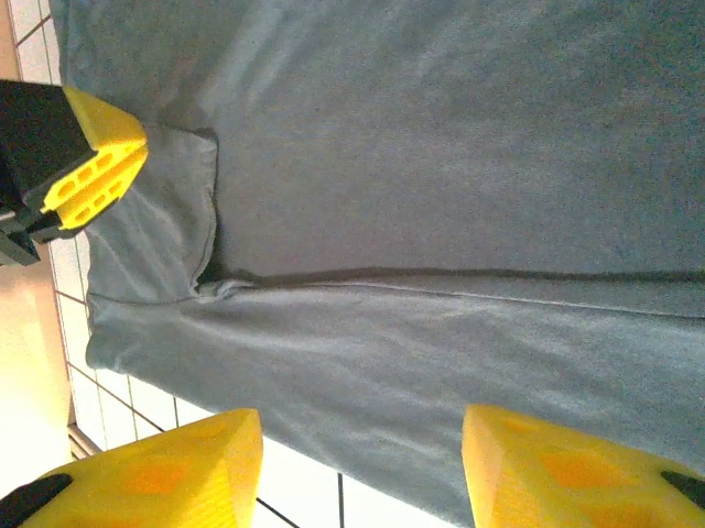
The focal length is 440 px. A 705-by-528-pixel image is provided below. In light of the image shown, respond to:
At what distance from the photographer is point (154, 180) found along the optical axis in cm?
34.1

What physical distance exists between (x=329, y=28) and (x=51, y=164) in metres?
0.14

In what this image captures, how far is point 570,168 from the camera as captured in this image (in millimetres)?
147

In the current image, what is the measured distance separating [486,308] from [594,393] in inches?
1.89

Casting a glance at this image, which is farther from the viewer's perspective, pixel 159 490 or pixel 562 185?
pixel 562 185

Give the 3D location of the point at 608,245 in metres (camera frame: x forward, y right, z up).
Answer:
(0.143, 0.085, 0.008)

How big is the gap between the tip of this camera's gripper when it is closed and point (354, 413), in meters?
0.15

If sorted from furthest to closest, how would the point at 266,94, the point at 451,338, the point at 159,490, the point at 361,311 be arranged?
the point at 266,94
the point at 361,311
the point at 451,338
the point at 159,490

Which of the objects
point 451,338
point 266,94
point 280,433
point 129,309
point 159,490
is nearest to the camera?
point 159,490

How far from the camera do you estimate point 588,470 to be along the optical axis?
0.229 feet

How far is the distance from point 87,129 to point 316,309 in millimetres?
143

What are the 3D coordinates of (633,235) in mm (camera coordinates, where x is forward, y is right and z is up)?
(138, 90, 11)

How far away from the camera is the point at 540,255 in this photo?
15.8 centimetres

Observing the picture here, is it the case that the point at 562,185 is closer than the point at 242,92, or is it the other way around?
the point at 562,185

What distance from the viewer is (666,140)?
12.9cm

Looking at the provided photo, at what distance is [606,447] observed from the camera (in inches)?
2.77

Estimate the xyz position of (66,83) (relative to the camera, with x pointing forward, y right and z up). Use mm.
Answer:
(430, -285, 186)

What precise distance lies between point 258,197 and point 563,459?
0.730ft

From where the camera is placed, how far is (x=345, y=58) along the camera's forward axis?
201mm

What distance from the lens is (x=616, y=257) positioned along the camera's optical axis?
142 millimetres

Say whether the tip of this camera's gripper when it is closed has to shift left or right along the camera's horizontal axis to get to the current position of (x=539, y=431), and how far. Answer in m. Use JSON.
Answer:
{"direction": "right", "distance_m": 0.031}

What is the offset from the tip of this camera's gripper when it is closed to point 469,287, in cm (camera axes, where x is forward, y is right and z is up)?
(8.6, 4.6, 2.7)

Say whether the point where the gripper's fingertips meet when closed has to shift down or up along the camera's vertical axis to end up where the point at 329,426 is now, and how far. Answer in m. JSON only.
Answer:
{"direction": "down", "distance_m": 0.057}

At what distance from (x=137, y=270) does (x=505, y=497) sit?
15.24 inches

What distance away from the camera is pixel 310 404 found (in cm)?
25.9

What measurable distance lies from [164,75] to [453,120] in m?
0.23

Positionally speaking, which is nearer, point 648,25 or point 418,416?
point 648,25
